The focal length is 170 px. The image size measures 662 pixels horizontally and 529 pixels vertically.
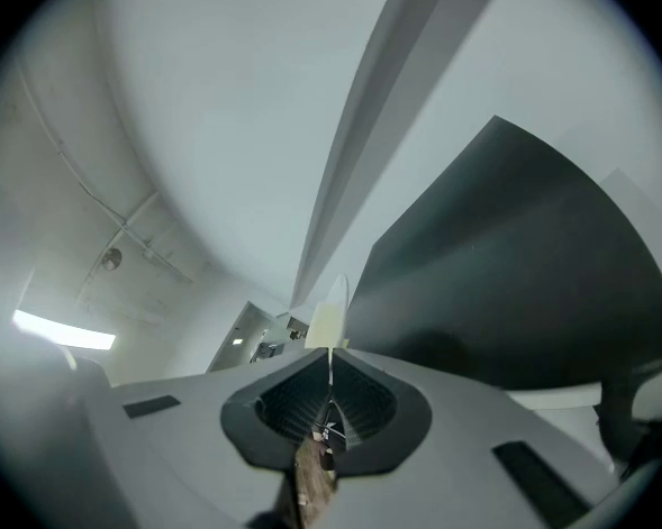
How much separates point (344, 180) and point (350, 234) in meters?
0.285

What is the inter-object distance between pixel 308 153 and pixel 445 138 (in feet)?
1.205

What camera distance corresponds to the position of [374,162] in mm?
488

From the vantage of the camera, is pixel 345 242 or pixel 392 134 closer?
pixel 392 134

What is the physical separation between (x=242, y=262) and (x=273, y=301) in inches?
44.61

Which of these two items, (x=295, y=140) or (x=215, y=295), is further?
(x=215, y=295)

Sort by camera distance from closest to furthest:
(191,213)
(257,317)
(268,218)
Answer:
(268,218) < (191,213) < (257,317)

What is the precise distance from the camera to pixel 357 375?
0.260ft

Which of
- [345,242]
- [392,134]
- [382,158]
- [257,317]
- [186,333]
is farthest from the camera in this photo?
[257,317]

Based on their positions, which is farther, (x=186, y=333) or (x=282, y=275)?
(x=186, y=333)

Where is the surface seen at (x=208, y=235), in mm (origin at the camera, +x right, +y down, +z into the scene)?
(-1106, -266, 1335)

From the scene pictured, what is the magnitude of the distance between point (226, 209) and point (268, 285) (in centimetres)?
115.9

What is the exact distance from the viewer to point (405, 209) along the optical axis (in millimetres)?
580

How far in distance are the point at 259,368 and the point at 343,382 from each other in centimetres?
5.2

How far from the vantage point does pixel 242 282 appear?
2445 millimetres

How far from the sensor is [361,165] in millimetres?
518

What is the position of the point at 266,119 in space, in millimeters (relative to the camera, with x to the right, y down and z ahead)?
(-171, -387, 358)

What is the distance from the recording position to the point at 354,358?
3.54 inches

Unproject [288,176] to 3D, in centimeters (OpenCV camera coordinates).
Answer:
(-13.7, -28.3, 50.4)

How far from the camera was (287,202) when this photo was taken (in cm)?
61.2

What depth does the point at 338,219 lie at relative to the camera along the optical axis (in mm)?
774

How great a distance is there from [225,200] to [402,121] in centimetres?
84.5

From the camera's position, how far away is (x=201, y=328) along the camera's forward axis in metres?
2.059
